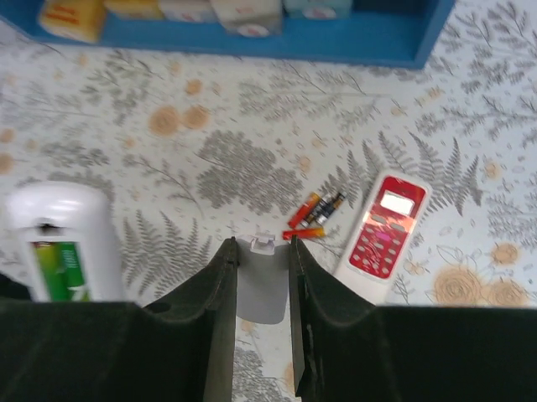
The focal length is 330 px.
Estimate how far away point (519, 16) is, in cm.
33.2
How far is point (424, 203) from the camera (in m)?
0.31
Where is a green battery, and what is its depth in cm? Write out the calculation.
Pixel: (51, 267)
Edge pixels: (42, 273), (62, 268)
Size in pixels = sqrt((62 - 42)**2 + (273 - 268)**2) = 21 px
Actual size ~ 1.0 cm
Distance from the camera = focal length * actual size / size in pixels = 330 * 1.0 / 21 = 15.7 cm
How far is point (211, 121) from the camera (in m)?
0.38
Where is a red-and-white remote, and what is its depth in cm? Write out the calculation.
Pixel: (398, 200)
Edge pixels: (355, 223), (407, 245)
Size in pixels = sqrt((407 - 355)**2 + (245 - 223)**2) = 56 px
Actual size ~ 5.2 cm
Distance from the camera = focal length * actual size / size in pixels = 330 * 5.2 / 56 = 30.6 cm
